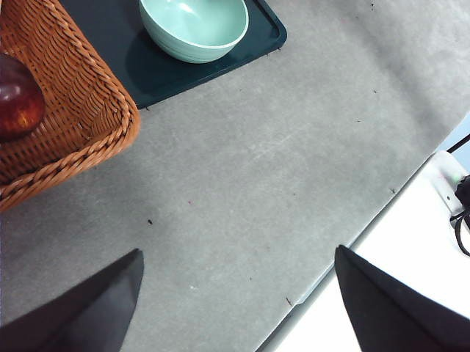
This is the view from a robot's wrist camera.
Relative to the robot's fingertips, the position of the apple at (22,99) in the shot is higher.
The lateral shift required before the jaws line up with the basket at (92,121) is 13.4 cm left.
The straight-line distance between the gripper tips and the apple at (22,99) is 22.3 cm.
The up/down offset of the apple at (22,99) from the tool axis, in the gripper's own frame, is 3.8 cm up.
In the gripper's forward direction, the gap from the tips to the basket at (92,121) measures 19.5 cm.
